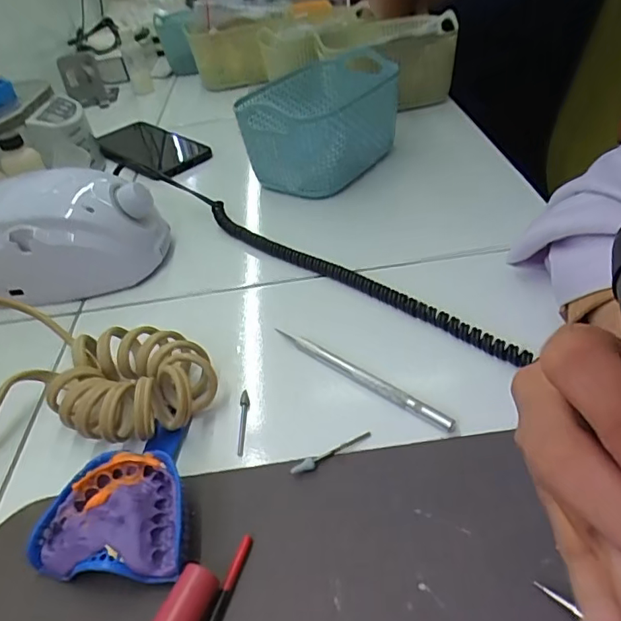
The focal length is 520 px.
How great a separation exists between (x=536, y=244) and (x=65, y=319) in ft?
1.167

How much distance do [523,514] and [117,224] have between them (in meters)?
0.340

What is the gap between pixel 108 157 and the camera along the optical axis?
0.625 m

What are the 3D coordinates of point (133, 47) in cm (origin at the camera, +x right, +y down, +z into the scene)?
(-26.4, -39.2, 77.0)

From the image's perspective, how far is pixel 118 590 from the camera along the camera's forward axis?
227 millimetres

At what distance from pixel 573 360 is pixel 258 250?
0.339 metres

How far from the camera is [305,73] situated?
54.2cm

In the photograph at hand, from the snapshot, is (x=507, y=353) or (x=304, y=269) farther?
(x=304, y=269)

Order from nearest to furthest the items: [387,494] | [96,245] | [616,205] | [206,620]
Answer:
[206,620] < [387,494] < [616,205] < [96,245]

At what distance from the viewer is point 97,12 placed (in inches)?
41.75

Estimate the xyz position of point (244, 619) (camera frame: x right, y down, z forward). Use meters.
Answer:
(-0.028, 0.130, 0.217)

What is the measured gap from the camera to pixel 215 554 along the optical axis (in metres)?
0.243

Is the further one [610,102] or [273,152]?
[610,102]

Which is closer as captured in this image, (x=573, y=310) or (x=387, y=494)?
(x=387, y=494)

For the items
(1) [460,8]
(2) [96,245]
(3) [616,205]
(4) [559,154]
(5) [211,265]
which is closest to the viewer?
(3) [616,205]

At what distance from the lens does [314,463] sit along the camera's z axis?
0.878 ft

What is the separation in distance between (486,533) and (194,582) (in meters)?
0.129

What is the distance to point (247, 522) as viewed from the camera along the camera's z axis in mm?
250

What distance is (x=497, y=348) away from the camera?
1.044ft

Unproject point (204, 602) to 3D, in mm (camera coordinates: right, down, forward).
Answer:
(-44, 121, 215)

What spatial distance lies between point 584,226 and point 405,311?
121 mm

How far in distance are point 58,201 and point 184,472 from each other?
25.4cm

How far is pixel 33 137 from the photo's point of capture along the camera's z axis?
52.6 cm
